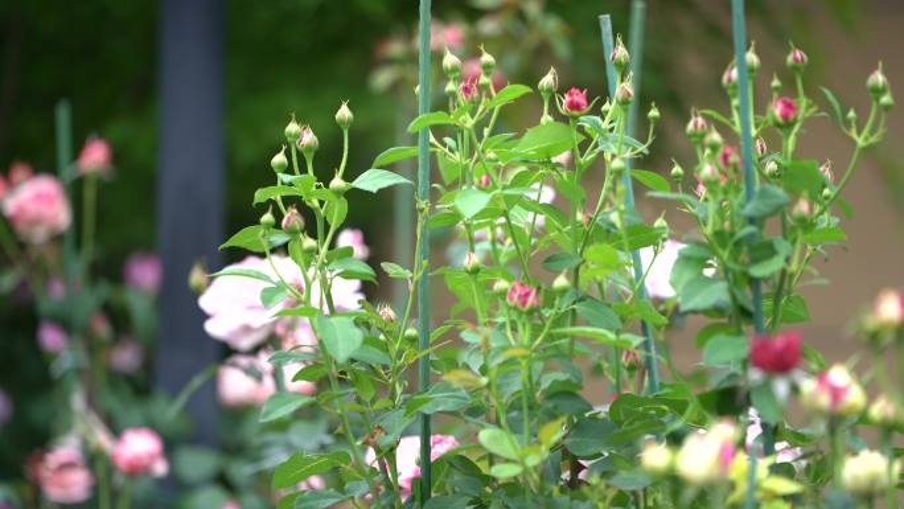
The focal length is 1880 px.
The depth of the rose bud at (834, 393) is 1.6 m.
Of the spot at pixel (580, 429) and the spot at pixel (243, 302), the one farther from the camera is the spot at pixel (243, 302).
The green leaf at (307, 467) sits 1.9 m from the camera.
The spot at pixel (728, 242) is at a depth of 1.7 m.
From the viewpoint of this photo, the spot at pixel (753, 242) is 1.7 m away.
